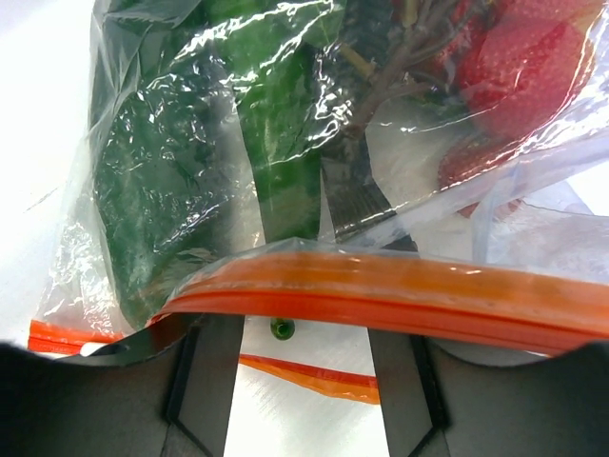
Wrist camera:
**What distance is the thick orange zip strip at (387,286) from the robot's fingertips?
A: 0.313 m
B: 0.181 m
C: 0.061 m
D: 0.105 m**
C

